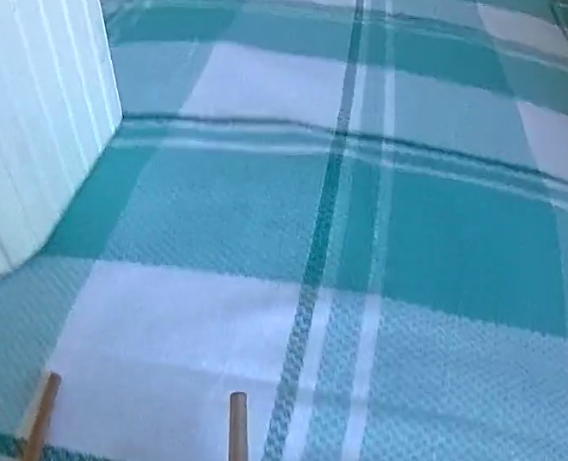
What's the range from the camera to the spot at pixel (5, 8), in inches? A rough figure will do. 6
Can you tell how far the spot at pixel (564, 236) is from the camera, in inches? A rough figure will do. 8
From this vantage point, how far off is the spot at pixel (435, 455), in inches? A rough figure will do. 6
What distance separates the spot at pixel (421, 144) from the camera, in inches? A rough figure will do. 10
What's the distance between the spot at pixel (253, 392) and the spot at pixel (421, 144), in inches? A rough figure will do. 6
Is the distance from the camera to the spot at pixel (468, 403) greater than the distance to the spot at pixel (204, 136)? nope
